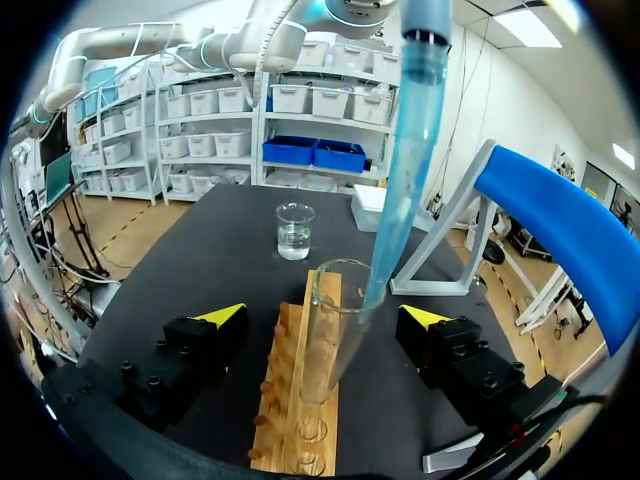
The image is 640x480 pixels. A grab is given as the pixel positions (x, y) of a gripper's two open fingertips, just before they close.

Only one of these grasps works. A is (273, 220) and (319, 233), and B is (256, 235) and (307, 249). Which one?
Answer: A

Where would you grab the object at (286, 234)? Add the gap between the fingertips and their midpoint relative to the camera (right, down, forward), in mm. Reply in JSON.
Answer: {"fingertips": [[270, 225], [319, 228]], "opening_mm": 86, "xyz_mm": [-51, -11, 363]}

